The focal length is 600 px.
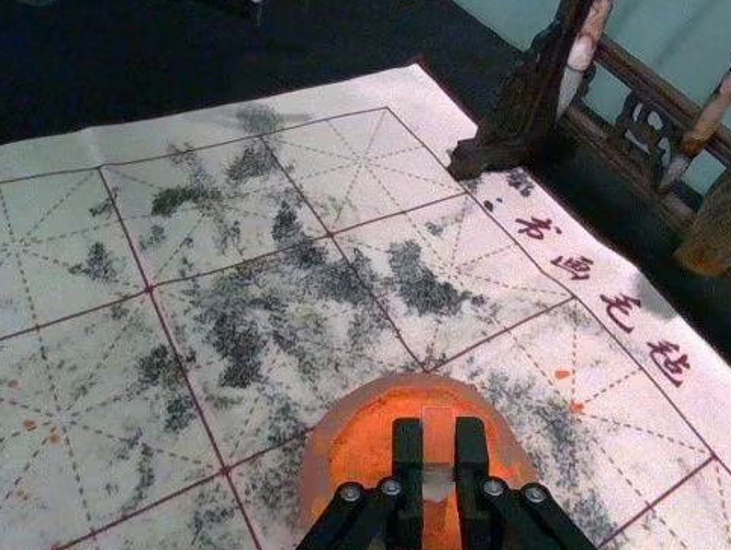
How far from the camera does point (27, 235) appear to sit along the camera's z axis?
311 millimetres

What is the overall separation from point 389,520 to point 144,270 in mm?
214

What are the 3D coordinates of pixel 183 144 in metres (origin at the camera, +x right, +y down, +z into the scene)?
(-0.112, -0.081, 0.373)

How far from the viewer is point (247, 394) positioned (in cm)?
26.8

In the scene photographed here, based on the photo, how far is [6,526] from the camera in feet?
0.742

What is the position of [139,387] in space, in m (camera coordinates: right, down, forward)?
(-0.097, 0.048, 0.266)

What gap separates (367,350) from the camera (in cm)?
28.9

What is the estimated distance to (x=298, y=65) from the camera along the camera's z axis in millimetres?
449

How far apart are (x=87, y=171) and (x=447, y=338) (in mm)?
224

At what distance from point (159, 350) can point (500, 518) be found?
0.635 feet

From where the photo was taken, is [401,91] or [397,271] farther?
[401,91]

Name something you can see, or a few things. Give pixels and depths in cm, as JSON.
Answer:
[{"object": "ink dish", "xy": [360, 446], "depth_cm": 23.6}]

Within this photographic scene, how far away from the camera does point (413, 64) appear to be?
46.8cm

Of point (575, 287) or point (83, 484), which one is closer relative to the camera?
point (83, 484)

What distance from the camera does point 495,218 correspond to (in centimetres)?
35.9

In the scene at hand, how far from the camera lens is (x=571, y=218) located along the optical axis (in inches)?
14.40

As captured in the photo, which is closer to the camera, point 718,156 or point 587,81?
point 718,156

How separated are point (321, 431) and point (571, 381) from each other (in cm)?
12.4
